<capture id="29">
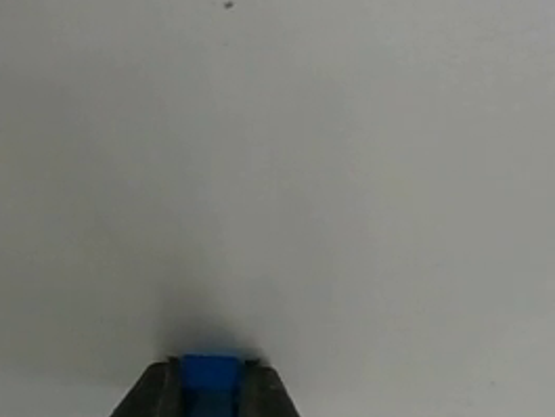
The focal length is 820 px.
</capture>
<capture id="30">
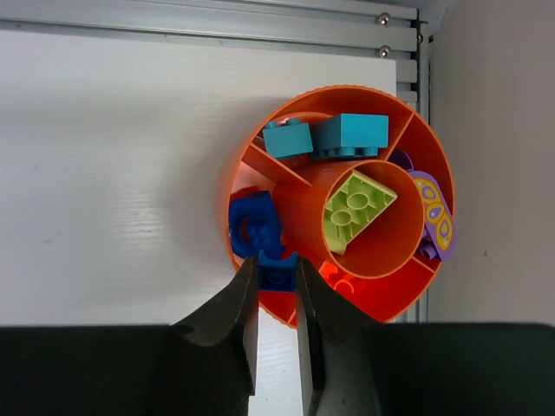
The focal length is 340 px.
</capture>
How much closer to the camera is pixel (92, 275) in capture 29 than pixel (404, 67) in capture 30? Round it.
0.19 m.

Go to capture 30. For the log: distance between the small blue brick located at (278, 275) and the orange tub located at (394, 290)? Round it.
About 0.12 m.

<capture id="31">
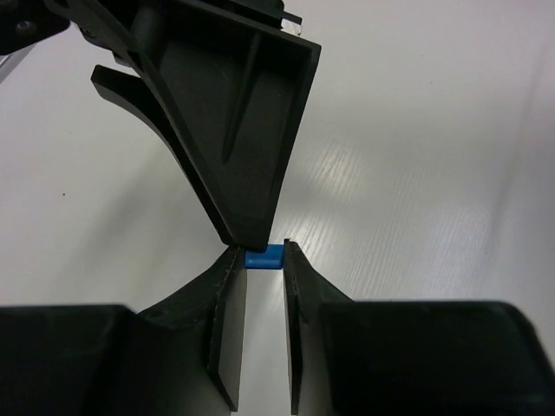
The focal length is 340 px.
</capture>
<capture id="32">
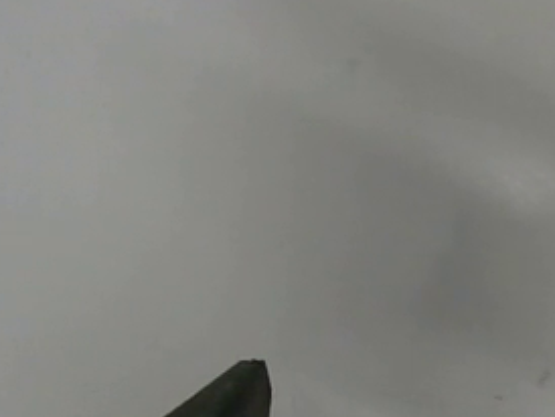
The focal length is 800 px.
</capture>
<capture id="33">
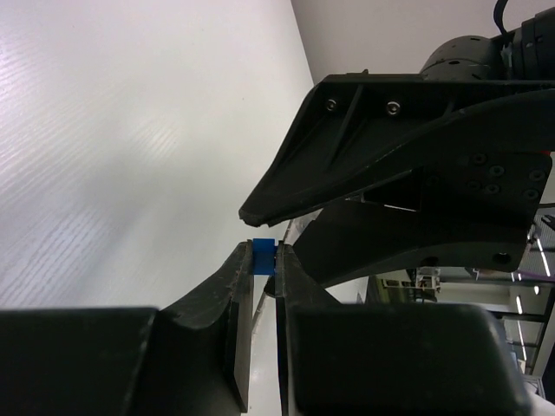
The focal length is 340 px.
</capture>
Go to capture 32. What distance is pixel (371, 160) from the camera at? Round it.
About 0.30 m.

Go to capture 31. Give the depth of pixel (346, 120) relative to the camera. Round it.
About 0.39 m.

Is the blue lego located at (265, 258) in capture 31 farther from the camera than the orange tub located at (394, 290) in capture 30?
No.

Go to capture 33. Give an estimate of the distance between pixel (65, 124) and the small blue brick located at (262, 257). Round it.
About 0.21 m.

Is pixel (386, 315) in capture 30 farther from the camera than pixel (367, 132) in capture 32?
No.

